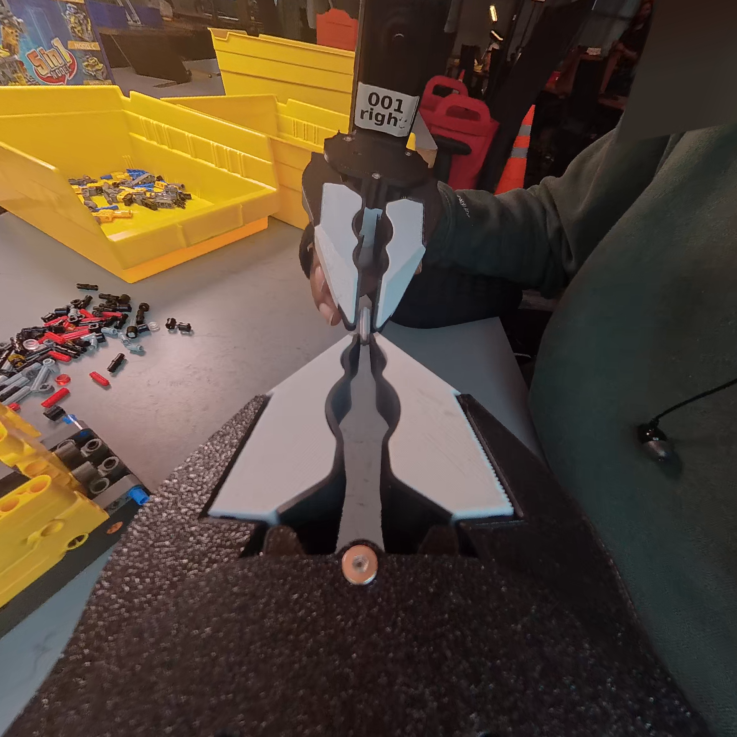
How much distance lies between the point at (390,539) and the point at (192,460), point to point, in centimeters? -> 13.9 centimeters
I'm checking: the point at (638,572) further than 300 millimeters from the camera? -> No
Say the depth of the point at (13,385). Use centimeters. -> 20.9 centimeters
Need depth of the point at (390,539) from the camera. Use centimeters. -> 17.7 centimeters
